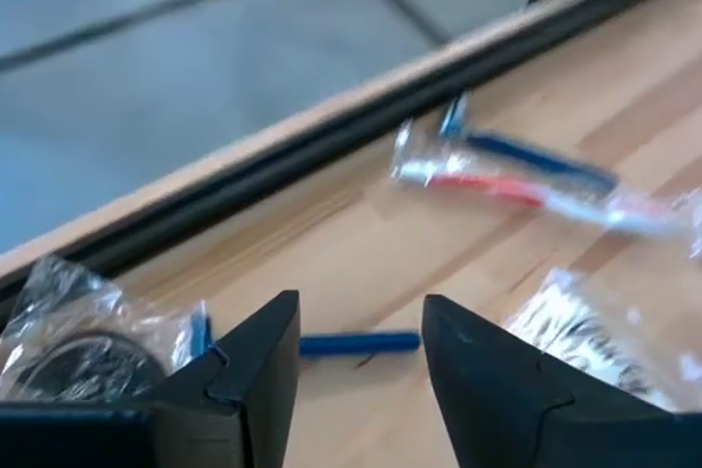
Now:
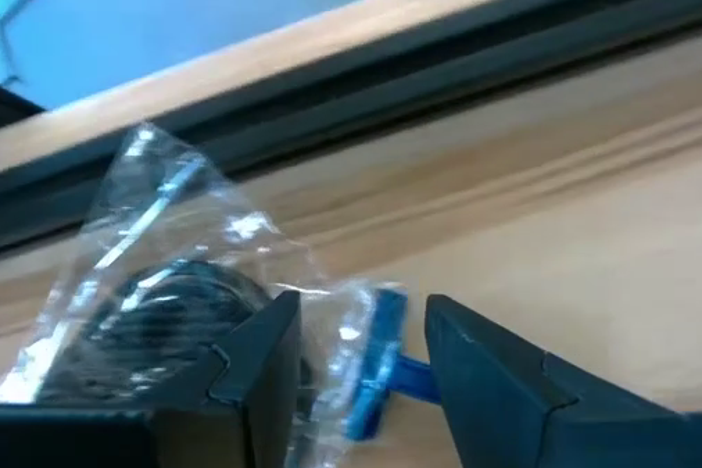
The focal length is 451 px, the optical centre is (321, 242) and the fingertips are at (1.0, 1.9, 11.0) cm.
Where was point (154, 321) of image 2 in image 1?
[65, 374]
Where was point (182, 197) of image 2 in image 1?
[70, 293]
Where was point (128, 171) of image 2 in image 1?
[36, 284]
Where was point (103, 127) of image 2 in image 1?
[4, 271]
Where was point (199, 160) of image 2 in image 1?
[80, 269]
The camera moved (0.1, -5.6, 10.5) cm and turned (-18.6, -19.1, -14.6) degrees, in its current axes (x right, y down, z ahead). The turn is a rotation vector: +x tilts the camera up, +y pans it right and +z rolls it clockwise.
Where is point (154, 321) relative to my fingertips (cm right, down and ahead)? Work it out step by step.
In image 1: (65, 374)
Lens distortion: small
Corrected for the turn = (65, 374) rotated by (18.6, 19.1, 14.6) degrees = (237, 176)
Shift in y = 176 - 321 = -145 px
Pixels from centre = 176 - 242 = -66 px
Depth = (focal length × move down - pixels from centre × move ahead) / shift = (451 × (-5.6) - (-66) × 10.5) / (-145) = (-2525.6 - (-693)) / (-145) = -1832.6 / (-145) = 12.6 cm
Right of the camera = (x - centre x) × depth / focal length = (154 - 321) × 12.6 / 451 = -4.7 cm
Down from the camera = (y - centre y) × depth / focal length = (321 - 242) × 12.6 / 451 = 2.2 cm
From the fingertips = (right, down, depth) - fingertips = (-4.7, 2.2, 12.6) - (1.0, 1.9, 11.0) = (-5.7, 0.3, 1.6) cm
Is that point where the fingertips would close? no
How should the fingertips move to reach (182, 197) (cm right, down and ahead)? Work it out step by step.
In image 1: (70, 293)
Lens distortion: small
Corrected for the turn = (70, 293) rotated by (18.6, 19.1, 14.6) degrees = (250, 106)
Shift in y = 106 - 197 = -91 px
Pixels from centre = 106 - 242 = -136 px
Depth = (focal length × move down - pixels from centre × move ahead) / shift = (451 × (-5.6) - (-136) × 10.5) / (-91) = (-2525.6 - (-1428)) / (-91) = -1097.6 / (-91) = 12.1 cm
Right of the camera = (x - centre x) × depth / focal length = (182 - 321) × 12.1 / 451 = -3.7 cm
Down from the camera = (y - centre y) × depth / focal length = (197 - 242) × 12.1 / 451 = -1.2 cm
From the fingertips = (right, down, depth) - fingertips = (-3.7, -1.2, 12.1) - (1.0, 1.9, 11.0) = (-4.7, -3.1, 1.1) cm
Is that point where the fingertips would close? no
